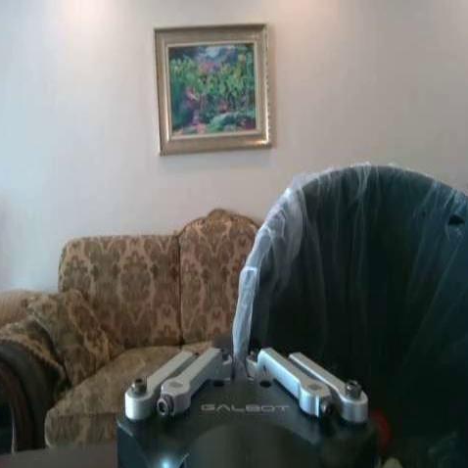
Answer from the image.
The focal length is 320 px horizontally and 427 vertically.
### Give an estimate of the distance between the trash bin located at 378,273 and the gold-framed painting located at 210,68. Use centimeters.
~216.5cm

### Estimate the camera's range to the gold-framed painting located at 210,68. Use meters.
~2.201m

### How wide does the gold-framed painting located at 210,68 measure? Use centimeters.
~76.0cm

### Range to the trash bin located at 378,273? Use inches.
~9.4in

